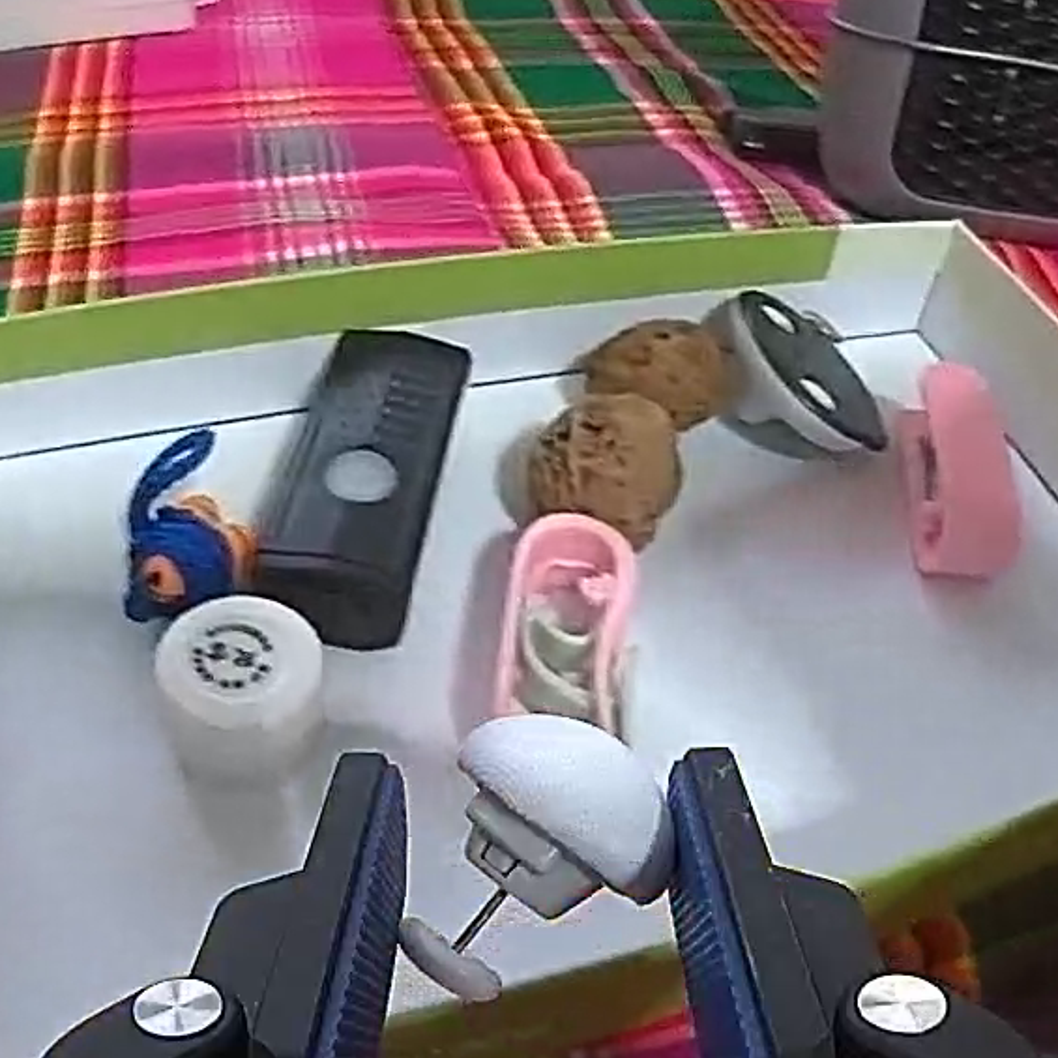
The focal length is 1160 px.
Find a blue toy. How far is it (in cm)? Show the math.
Location: (171, 542)
Endpoints: (125, 524), (243, 530)
Span in pixels = √((243 - 125)² + (530 - 524)²) = 118 px
True span ≈ 2.1 cm
Depth = focal length × true span / span in pixels = 1160 × 2.1 / 118 = 20.6 cm
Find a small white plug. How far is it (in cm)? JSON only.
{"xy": [553, 811], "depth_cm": 10.9}
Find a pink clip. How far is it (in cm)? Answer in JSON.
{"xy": [570, 617], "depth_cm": 19.8}
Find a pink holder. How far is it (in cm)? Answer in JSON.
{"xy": [950, 465], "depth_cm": 22.3}
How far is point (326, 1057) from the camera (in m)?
0.075
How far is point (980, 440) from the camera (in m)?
0.228
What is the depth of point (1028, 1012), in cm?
16.4
